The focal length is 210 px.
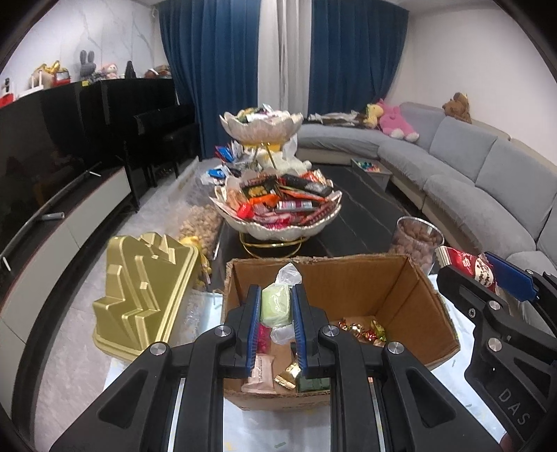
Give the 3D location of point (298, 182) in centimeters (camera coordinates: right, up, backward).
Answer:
(5.3, 12.9, -49.7)

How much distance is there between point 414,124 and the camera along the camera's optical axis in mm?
1723

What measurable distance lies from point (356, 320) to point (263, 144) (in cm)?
39.6

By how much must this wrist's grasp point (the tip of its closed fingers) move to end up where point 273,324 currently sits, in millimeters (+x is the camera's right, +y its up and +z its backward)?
(-1, -12, 23)

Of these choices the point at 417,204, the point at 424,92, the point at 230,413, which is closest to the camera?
the point at 230,413

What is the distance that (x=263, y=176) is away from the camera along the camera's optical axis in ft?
1.749

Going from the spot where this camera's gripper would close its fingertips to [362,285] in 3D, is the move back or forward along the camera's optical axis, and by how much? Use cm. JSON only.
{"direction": "forward", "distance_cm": 13.8}

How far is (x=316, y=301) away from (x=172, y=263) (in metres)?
0.207

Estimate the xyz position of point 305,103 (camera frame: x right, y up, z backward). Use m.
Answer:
(0.342, 1.552, -2.132)

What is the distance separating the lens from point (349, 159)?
169.9 cm

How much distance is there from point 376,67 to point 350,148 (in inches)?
54.82

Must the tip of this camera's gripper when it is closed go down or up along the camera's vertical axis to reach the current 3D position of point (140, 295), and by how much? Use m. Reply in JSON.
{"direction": "down", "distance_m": 0.034}

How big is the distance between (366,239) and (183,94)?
8.480ft

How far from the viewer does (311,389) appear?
22.5cm

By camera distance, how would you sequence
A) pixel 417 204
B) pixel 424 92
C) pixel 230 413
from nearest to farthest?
pixel 230 413
pixel 417 204
pixel 424 92

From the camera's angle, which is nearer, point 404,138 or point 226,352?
point 226,352

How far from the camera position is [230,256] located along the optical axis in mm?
466

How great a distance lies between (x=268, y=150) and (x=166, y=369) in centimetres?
77.7

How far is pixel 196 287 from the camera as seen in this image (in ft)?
1.027

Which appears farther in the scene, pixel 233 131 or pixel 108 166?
pixel 108 166

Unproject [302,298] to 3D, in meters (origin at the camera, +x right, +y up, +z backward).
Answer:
(0.013, -0.031, -0.103)

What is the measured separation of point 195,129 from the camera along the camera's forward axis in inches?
80.66

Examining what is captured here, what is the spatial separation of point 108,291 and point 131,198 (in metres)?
1.497

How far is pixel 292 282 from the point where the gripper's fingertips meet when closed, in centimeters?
1.3

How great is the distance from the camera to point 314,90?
201.7 centimetres

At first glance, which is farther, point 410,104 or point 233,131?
point 410,104

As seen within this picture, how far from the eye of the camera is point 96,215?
3.112 ft
